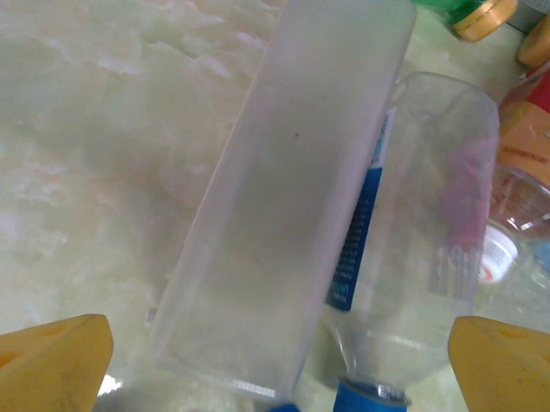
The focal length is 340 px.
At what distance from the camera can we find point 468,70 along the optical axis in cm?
21.3

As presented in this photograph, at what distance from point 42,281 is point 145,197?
58 millimetres

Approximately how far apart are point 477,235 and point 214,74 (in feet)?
0.49

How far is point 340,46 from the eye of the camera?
14.1cm

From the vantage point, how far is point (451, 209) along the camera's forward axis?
0.14 m

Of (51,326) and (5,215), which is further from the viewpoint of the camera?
(5,215)

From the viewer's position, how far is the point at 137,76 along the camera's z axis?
0.17 m

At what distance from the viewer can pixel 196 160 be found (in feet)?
0.57

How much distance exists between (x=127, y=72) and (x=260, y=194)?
3.97 inches

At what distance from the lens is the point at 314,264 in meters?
0.13

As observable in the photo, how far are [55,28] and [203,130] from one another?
0.09m

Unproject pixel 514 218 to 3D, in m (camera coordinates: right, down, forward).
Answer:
(0.117, 0.006, 0.164)

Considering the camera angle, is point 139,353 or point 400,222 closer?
point 400,222

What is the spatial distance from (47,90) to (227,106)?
0.09 metres

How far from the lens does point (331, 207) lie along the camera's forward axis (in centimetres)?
13.4

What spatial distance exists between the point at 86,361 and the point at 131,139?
0.376 ft

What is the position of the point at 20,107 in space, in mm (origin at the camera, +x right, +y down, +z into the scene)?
(-120, -46, 159)

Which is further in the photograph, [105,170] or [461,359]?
[105,170]

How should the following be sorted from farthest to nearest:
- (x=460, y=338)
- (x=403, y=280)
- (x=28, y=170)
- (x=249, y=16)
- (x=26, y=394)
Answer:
1. (x=249, y=16)
2. (x=28, y=170)
3. (x=403, y=280)
4. (x=460, y=338)
5. (x=26, y=394)

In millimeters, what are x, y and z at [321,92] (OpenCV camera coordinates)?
(19, -46, 138)

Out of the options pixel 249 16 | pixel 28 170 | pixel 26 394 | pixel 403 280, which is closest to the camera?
pixel 26 394

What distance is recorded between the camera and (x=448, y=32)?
21.3 cm

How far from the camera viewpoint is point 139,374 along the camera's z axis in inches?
6.18
